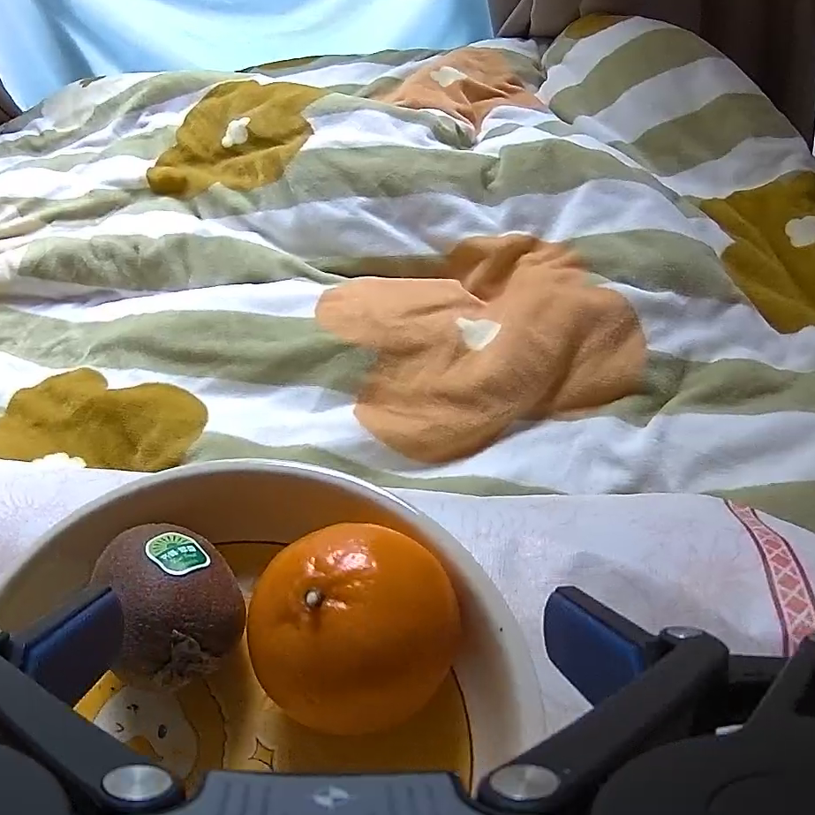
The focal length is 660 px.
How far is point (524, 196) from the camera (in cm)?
59.8
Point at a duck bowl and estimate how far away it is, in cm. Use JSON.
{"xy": [252, 509], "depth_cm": 22.5}
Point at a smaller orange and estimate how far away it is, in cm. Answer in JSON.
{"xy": [355, 616], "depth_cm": 16.1}
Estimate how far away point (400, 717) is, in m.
0.17
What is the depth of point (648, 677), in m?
0.08
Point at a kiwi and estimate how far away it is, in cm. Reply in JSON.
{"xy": [184, 600], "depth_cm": 18.4}
